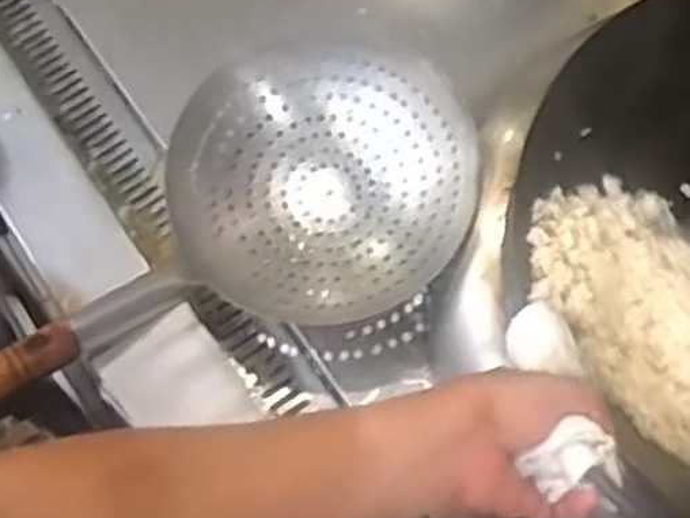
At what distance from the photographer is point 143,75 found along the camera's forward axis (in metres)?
0.96

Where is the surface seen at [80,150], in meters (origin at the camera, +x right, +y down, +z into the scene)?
(-0.244, -0.102, 0.866)

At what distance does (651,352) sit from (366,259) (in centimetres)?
25.1

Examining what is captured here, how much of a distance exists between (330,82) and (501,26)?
230 millimetres

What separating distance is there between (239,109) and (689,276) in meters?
0.40

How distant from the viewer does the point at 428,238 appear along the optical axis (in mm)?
768

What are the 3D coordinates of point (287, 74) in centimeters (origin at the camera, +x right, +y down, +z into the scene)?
(-5.1, -16.4, 81.8)

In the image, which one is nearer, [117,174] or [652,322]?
[652,322]

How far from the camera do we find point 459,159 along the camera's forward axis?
782mm

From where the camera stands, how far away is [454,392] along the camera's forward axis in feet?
1.68

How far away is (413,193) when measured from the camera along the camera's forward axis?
2.628 feet

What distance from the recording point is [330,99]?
823mm

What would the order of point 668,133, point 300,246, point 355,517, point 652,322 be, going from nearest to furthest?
point 355,517 → point 652,322 → point 668,133 → point 300,246

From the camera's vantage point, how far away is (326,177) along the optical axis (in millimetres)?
825

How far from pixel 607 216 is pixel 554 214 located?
0.05m

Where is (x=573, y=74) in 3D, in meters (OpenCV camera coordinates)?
(0.167, -0.135, 0.675)

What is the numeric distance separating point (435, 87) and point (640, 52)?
17.5 centimetres

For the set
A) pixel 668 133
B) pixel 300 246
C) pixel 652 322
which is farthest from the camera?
pixel 300 246

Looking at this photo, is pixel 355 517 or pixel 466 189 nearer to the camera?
pixel 355 517

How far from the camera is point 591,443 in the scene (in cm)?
53.7

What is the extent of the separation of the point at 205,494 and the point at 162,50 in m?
0.60

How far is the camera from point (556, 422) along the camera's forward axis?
0.53m

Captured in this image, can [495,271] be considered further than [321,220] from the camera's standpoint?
No
